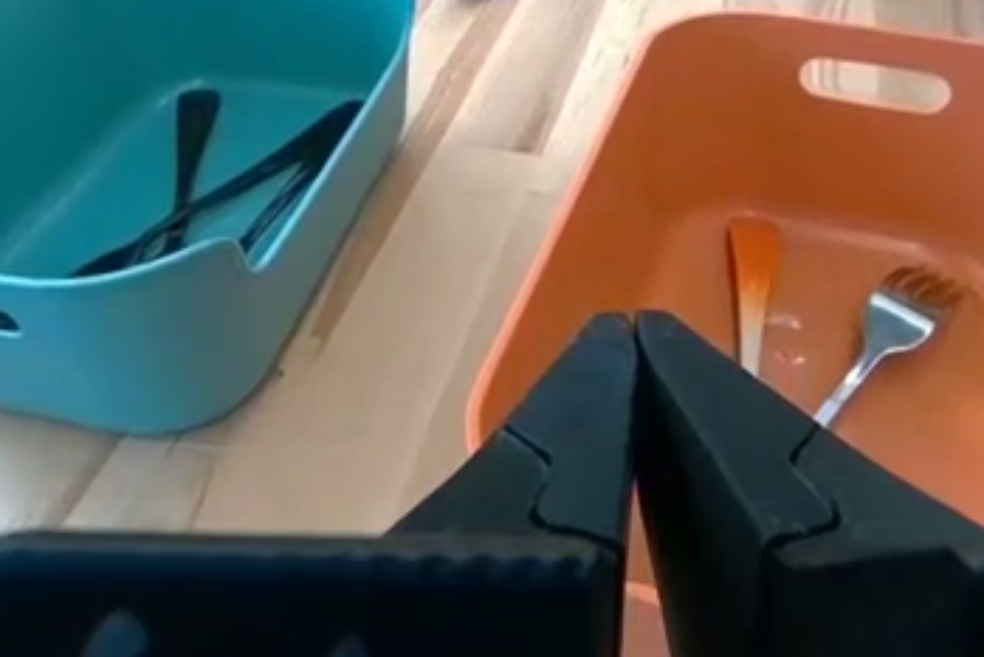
Seen from the camera, the orange bin at 929,150 lies at a depth of 12.0 inches.
In the left-right direction, the orange bin at 929,150 is displaced from the claw by 4.5 inches right.
